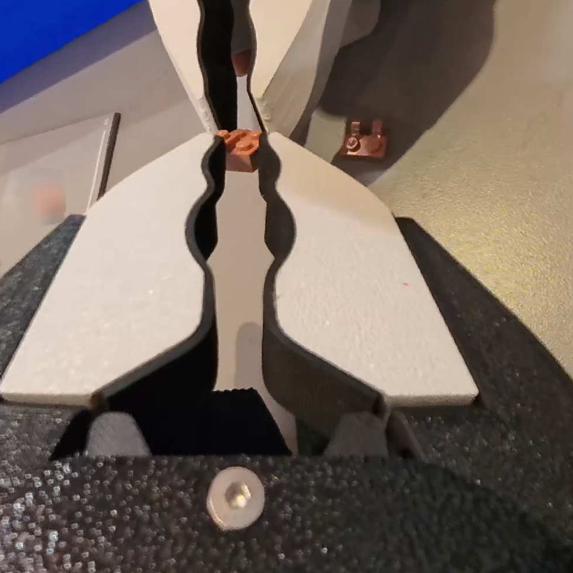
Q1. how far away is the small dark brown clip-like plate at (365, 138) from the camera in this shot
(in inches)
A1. 6.4 in

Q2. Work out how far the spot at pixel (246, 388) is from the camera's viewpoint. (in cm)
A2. 16.9 cm

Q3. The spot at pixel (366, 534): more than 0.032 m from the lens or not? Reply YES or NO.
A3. YES

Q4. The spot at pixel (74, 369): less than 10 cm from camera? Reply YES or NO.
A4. YES

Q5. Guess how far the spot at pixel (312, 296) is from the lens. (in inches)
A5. 3.1 in

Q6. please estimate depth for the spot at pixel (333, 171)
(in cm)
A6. 10.6 cm

